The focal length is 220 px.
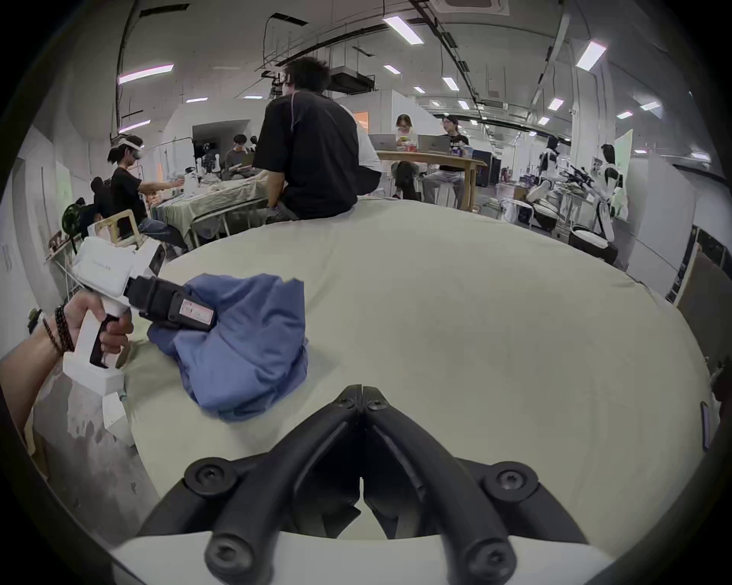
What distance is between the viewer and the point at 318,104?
53.8cm

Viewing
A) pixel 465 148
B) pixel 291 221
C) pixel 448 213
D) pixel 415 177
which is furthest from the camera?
pixel 415 177

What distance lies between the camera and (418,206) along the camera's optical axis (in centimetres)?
88.3

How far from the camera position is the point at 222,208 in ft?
3.792

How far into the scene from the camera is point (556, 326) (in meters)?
0.268

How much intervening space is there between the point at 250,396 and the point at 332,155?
0.749 m

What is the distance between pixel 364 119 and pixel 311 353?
7.518m

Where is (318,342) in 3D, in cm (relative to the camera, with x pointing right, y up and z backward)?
(-5.8, -6.2, -25.7)

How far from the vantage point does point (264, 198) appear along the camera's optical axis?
140.7cm

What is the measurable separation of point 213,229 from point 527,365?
1716 millimetres

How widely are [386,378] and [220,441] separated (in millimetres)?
185

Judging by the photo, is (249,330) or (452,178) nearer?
(249,330)

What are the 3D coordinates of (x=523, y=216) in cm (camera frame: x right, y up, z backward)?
(242.5, 118.7, -264.3)

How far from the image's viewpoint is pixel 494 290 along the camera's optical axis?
353mm

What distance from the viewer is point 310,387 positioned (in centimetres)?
20.6

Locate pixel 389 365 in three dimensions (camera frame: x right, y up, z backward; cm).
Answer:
(2.6, -8.0, -23.2)

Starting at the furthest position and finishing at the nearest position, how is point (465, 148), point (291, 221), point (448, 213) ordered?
point (465, 148)
point (448, 213)
point (291, 221)

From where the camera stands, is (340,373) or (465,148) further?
(465,148)

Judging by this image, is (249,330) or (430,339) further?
(430,339)

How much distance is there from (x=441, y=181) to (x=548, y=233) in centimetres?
197.6

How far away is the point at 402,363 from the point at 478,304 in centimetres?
17.6

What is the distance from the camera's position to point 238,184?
4.207 ft

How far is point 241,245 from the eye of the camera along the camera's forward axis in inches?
21.42
